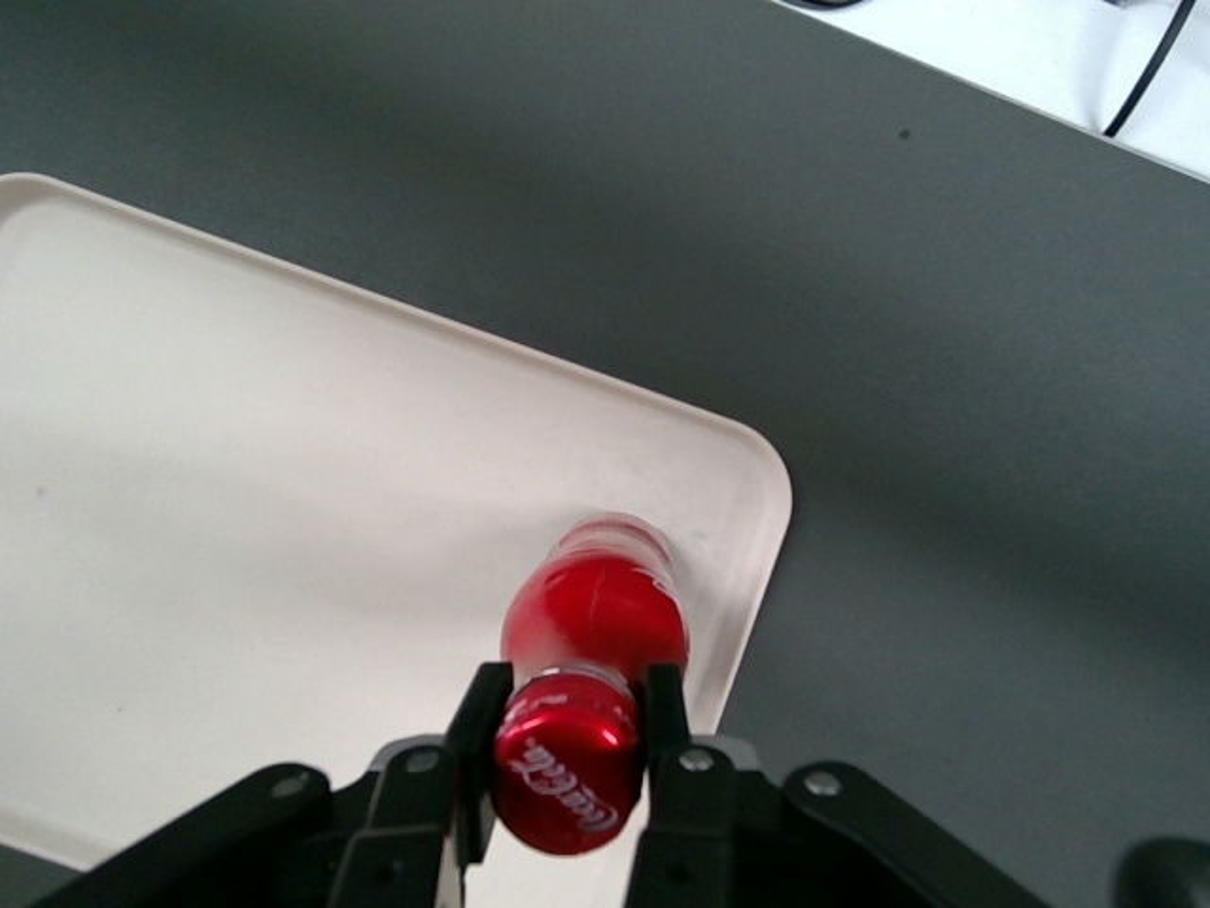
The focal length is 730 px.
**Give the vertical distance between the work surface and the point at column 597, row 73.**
roughly 0 millimeters

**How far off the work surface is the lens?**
roughly 320 millimeters

